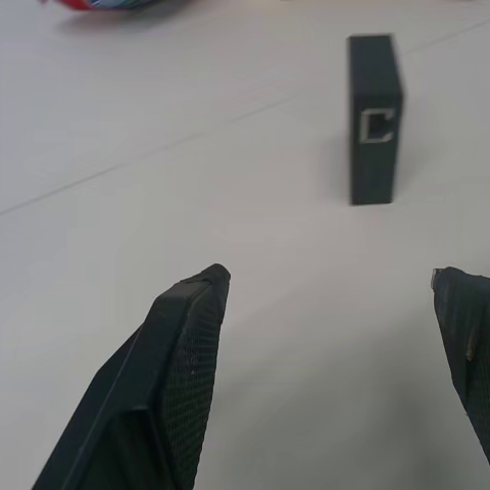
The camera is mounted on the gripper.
**How broad is the small black box near 379,96 (m)?**
0.019 metres.

**The length of the small black box near 379,96 is what (m)?**
0.072 metres.

**Find the distance between the small black box near 379,96 and the camera. I need it in m.**
0.150 metres.

